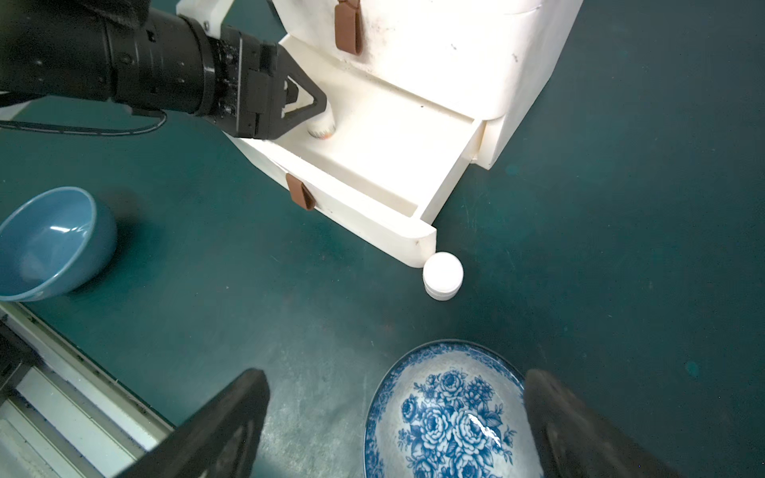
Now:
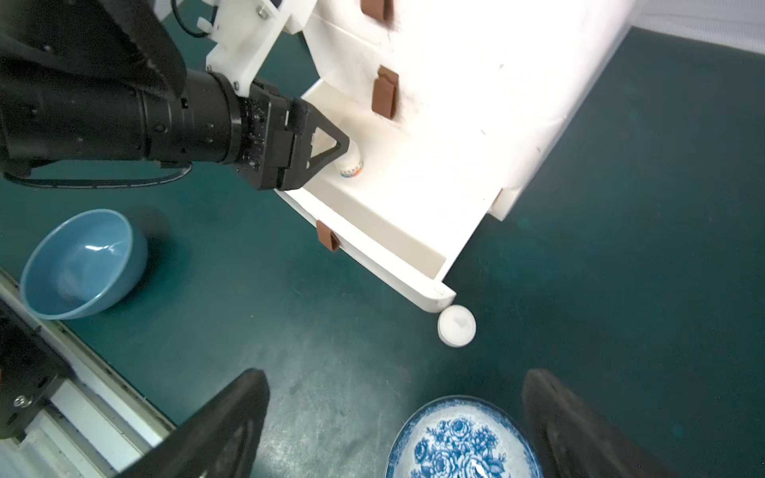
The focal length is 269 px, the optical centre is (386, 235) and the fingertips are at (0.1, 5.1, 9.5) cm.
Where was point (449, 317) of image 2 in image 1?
[434, 266]
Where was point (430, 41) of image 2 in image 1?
out of view
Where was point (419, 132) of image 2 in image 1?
[391, 72]
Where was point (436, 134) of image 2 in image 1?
[407, 70]
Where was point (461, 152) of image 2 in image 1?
[437, 87]
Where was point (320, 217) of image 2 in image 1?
[288, 165]
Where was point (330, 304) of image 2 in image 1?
[310, 268]
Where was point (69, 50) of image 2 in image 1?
out of view
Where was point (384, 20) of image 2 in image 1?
out of view
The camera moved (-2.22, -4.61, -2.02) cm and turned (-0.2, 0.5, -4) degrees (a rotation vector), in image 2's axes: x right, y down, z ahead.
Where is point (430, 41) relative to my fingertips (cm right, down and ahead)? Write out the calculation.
In image 1: out of view, so can't triangulate
Estimated depth ≈ 20.3 cm
Right of the camera ≈ 3.3 cm
Down from the camera ≈ -13.7 cm
Offset = (right, down, depth) - fingertips = (3.3, -13.7, 20.3) - (0.1, 5.1, 9.5) = (3.2, -18.8, 10.8) cm
Between the fingers? no
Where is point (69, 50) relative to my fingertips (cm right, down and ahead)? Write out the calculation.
In image 1: out of view, so can't triangulate
Estimated depth ≈ 12.7 cm
Right of the camera ≈ -15.1 cm
Down from the camera ≈ -8.1 cm
Offset = (right, down, depth) - fingertips = (-15.1, -8.1, 12.7) - (0.1, 5.1, 9.5) = (-15.2, -13.2, 3.2) cm
Between the fingers? no
